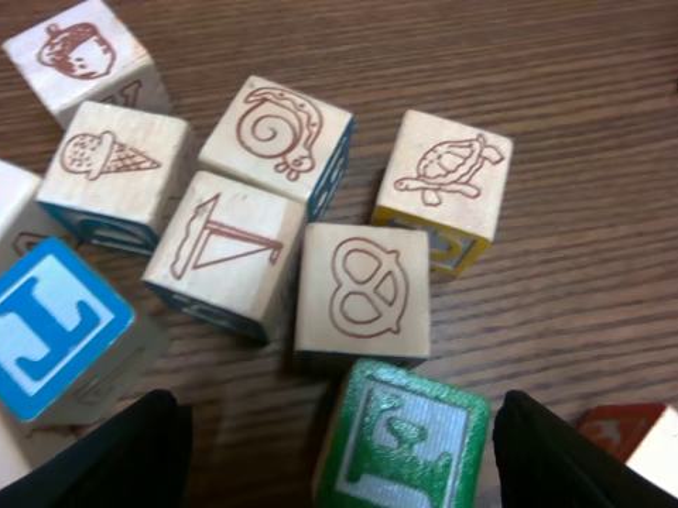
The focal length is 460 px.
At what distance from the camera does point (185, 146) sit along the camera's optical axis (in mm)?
118

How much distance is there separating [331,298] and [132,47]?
0.294 ft

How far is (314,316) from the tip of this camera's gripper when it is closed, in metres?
0.021

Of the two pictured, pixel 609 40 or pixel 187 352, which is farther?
pixel 609 40

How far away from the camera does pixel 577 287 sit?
139mm

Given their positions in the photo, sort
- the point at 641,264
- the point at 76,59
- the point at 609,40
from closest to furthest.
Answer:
1. the point at 76,59
2. the point at 641,264
3. the point at 609,40

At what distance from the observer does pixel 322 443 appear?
0.383 feet

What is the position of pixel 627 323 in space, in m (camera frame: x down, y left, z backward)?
(0.021, -0.085, -0.136)

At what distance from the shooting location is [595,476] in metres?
0.063

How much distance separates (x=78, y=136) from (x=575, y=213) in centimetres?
14.6

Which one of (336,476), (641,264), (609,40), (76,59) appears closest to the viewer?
(336,476)

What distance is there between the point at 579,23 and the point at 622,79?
0.029m

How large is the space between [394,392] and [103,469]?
55mm

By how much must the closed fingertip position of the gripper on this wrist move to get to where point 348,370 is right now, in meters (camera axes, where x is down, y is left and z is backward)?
(-0.005, -0.006, -0.019)

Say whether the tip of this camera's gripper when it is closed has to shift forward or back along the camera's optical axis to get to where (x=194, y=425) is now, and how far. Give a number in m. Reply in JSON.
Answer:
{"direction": "forward", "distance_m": 0.024}

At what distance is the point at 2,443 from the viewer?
88mm

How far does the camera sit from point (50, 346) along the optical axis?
9.5cm

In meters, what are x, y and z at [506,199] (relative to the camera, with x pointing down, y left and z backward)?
(-0.017, -0.054, -0.148)

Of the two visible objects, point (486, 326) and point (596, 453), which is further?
point (486, 326)

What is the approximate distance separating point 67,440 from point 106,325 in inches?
1.41

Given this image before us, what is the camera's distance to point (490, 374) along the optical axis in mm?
128

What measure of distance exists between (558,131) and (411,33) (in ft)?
0.211

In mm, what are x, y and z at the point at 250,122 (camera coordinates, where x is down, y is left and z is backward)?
(-34, 23, -117)

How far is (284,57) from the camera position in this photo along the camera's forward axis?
164 mm

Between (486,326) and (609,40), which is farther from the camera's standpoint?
(609,40)

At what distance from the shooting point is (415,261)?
0.106 m

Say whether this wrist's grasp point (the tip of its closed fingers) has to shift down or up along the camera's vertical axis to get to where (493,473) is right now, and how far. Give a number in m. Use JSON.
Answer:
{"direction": "down", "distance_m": 0.023}
